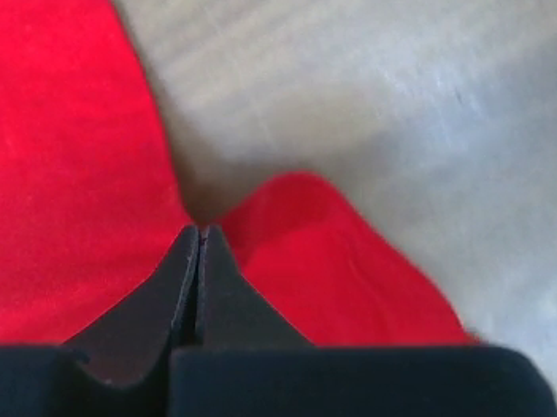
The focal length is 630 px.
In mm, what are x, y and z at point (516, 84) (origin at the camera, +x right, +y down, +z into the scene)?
(77, -41, 207)

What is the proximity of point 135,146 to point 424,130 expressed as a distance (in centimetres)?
10.1

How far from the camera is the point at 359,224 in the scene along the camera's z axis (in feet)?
0.707

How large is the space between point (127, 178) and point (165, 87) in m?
0.036

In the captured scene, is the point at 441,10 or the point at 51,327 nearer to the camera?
the point at 441,10

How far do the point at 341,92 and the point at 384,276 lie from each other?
0.064m

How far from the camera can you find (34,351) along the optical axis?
3.6 cm

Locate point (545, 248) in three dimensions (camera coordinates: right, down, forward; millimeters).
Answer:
(87, 13, 212)

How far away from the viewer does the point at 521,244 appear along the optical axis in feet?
0.698

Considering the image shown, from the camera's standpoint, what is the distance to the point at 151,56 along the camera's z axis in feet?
0.721

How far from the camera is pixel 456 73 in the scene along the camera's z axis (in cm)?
20.9

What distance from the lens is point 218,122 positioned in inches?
8.65

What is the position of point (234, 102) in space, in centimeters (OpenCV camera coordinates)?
(-1.6, -3.8, 21.8)

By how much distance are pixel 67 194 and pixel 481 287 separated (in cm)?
15.0

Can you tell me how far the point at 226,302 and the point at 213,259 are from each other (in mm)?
24

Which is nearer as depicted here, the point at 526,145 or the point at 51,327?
the point at 526,145

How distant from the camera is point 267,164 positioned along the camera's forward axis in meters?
0.220

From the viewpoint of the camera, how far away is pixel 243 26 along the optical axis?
0.215 meters

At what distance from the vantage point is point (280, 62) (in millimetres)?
215

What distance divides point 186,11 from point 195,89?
2.8 cm

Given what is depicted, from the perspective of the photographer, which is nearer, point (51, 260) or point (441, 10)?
point (441, 10)
